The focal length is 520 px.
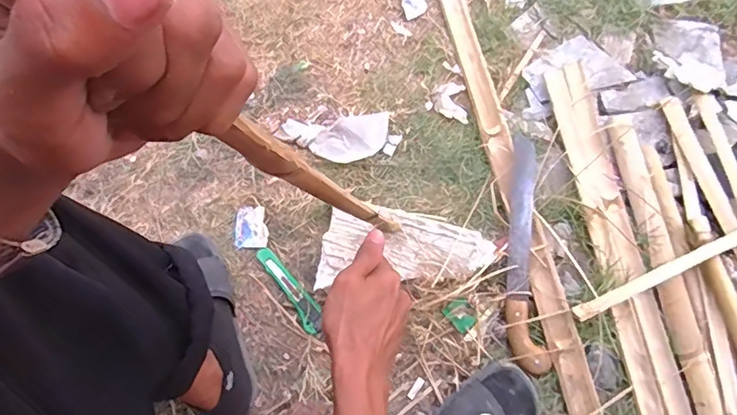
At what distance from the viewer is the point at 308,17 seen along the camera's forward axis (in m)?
0.886

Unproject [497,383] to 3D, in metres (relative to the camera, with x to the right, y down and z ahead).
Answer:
(0.159, 0.217, 0.643)

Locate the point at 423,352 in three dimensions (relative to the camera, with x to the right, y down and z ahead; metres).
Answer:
(0.074, 0.194, 0.699)

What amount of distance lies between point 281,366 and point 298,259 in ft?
0.493

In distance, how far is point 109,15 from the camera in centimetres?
10.5

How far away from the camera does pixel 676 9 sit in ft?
2.767

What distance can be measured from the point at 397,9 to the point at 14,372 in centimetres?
74.5

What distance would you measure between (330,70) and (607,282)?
0.526 m

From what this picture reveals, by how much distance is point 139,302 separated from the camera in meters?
0.463

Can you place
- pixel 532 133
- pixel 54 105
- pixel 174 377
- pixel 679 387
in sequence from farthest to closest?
pixel 532 133 > pixel 679 387 > pixel 174 377 > pixel 54 105

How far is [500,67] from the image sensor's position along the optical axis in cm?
83.8

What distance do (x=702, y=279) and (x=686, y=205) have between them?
0.357 ft

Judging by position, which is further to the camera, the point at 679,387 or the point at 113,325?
the point at 679,387

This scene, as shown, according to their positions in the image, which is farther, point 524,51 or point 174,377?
point 524,51

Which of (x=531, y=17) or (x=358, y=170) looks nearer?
(x=358, y=170)

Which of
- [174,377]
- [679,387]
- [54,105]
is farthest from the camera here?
[679,387]

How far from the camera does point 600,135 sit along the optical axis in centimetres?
77.5

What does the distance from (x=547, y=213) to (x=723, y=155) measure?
275 millimetres

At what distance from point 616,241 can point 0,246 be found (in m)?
0.703

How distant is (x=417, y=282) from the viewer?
673 millimetres

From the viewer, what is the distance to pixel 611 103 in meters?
0.802

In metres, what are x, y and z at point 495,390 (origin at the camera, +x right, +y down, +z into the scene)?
(0.155, 0.223, 0.637)

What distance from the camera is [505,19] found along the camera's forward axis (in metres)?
0.862
